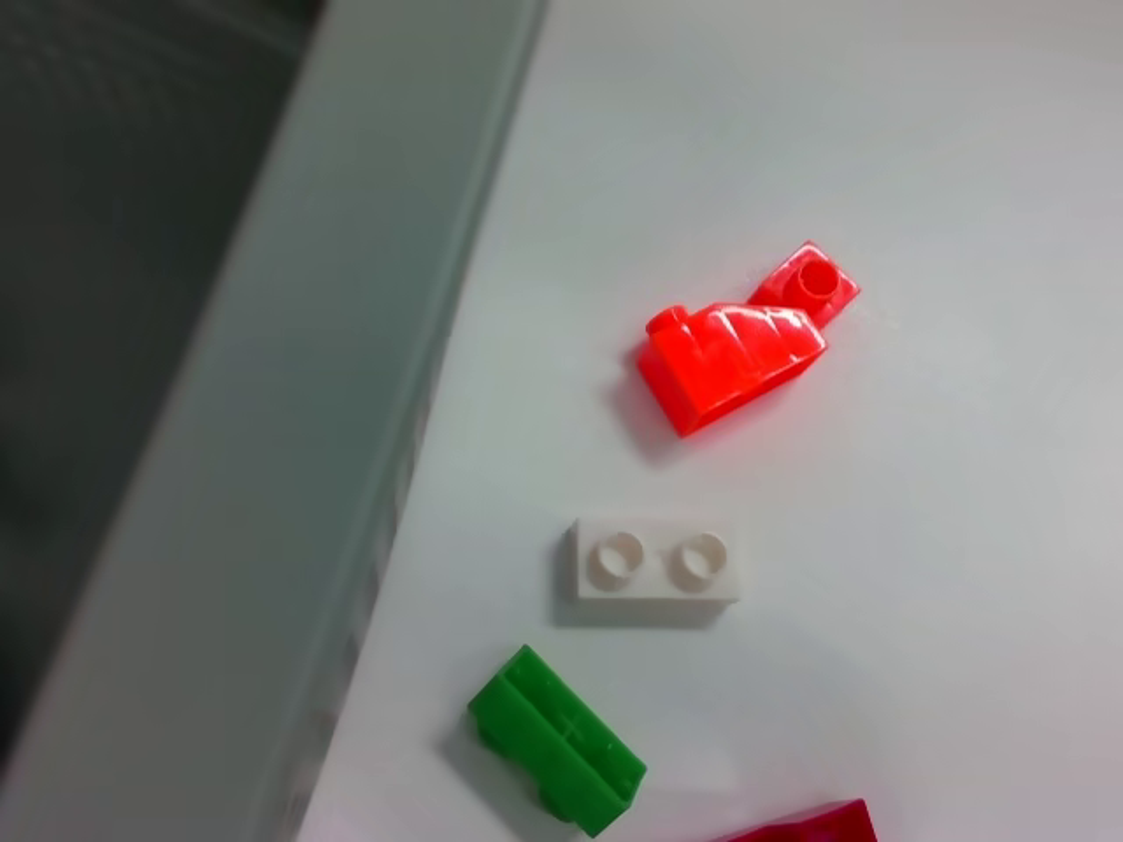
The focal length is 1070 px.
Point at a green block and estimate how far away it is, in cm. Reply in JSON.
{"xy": [555, 756], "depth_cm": 18.7}
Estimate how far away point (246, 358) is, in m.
0.051
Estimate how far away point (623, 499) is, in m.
0.215
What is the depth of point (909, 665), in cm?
21.2
